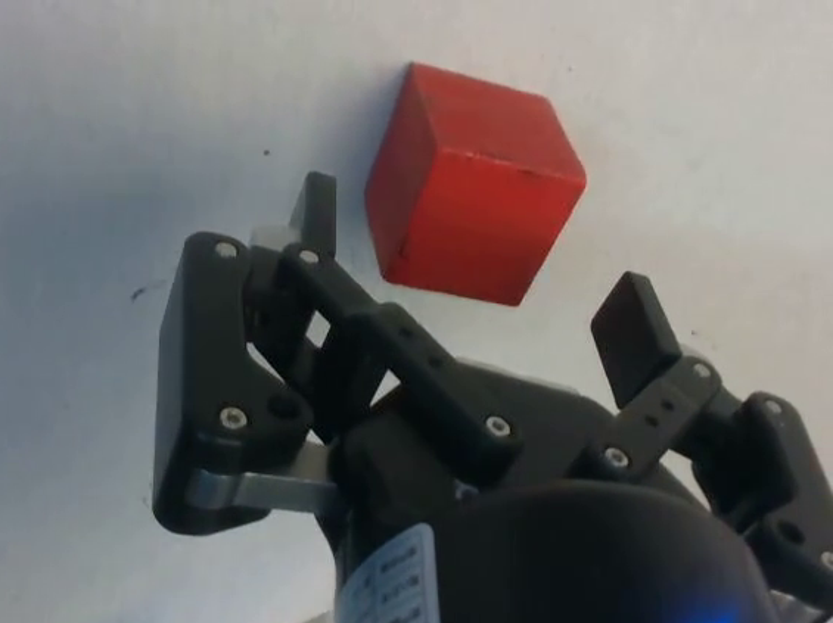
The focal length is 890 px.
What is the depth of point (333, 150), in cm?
30.2
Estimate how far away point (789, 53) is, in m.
0.295
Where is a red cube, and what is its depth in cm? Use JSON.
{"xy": [472, 180], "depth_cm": 25.7}
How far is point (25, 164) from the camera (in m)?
0.293
